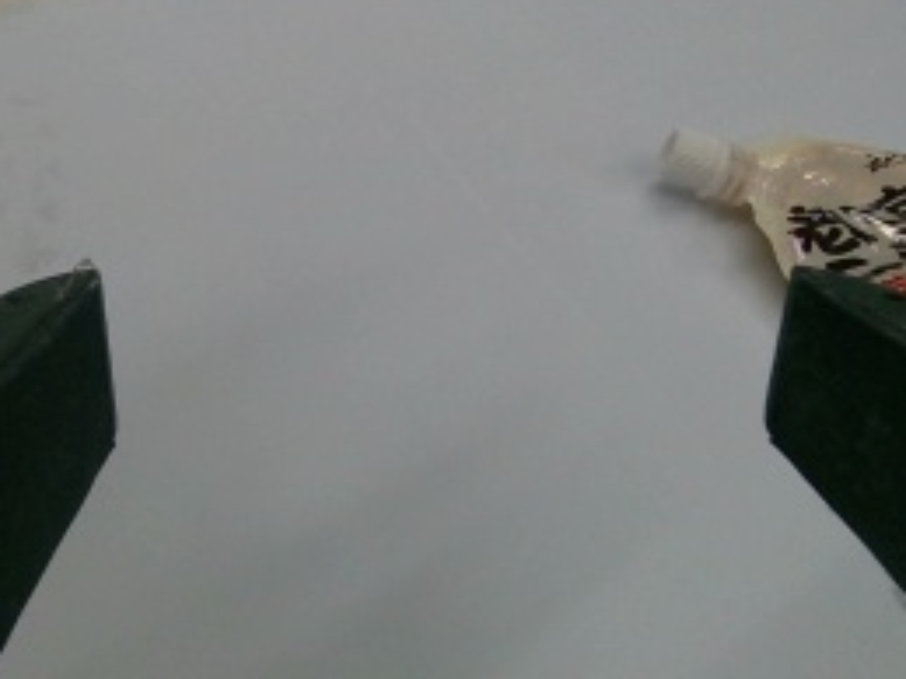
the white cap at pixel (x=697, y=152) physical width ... 1 inch.
